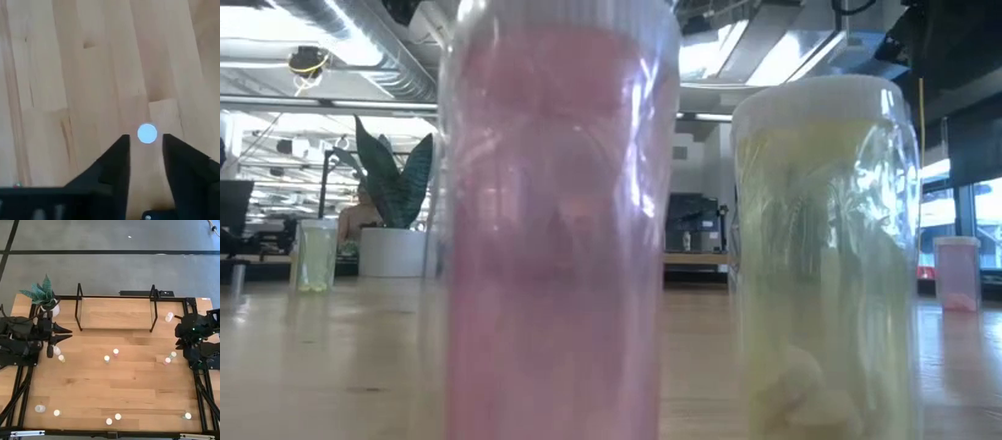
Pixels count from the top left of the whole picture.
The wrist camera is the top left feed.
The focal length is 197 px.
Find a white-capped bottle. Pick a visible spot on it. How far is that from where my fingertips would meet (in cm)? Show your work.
Where the fingertips would meet: pixel (148, 142), depth ≈ 10.9 cm
White-capped bottle: pixel (147, 132), depth ≈ 26.3 cm
Forward = object depth - fingertip depth = 26.3 - 10.9 = 15.4 cm
Right of the fingertips ≈ 1.4 cm
Down from the fingertips ≈ 1.3 cm
Distance = sqrt(forward^2 + right^2 + down^2) = sqrt(15.4^2 + 1.4^2 + 1.3^2) = 15.5 cm
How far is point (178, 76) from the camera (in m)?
0.319
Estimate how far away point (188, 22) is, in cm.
31.9
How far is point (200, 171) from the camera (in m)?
0.064
